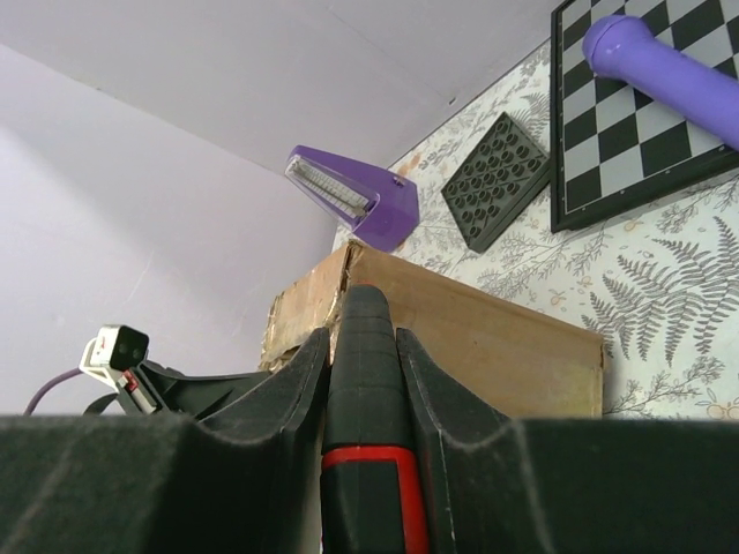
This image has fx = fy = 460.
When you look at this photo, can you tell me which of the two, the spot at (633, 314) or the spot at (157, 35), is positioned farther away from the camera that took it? spot at (157, 35)
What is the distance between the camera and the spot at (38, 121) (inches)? 30.4
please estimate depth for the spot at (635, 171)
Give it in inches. 14.4
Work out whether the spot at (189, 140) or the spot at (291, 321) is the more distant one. spot at (189, 140)
